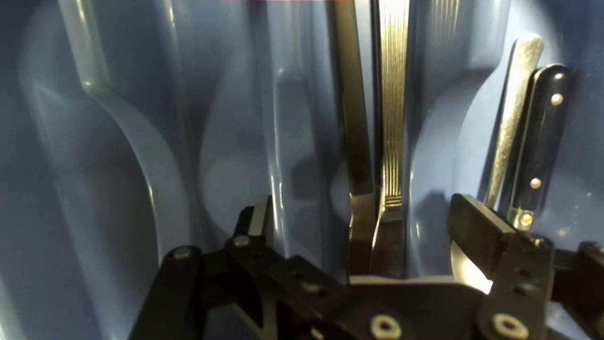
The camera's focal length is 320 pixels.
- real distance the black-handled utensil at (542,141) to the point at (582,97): 2.4 centimeters
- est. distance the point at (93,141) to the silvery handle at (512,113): 20.9 centimeters
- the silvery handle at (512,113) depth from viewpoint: 15.9 centimeters
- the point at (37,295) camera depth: 16.4 centimeters
